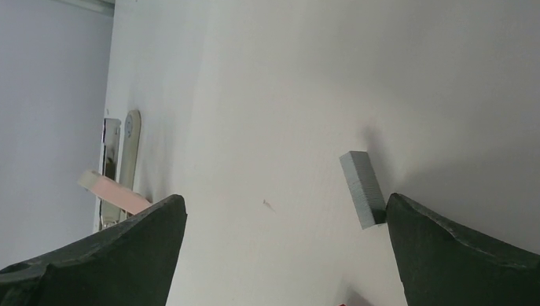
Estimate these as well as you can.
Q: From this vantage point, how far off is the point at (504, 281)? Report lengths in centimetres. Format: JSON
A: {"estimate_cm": 6.6}
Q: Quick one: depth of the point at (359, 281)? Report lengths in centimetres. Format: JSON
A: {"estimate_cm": 16.2}
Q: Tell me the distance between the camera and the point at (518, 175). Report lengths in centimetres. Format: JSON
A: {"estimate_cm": 11.3}
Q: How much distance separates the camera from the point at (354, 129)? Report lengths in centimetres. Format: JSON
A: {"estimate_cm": 17.0}
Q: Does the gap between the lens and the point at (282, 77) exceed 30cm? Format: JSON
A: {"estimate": false}
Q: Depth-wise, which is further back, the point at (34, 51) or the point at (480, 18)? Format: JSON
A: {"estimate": "point at (34, 51)"}
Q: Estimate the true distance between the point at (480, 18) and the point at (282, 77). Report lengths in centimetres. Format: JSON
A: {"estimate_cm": 11.7}
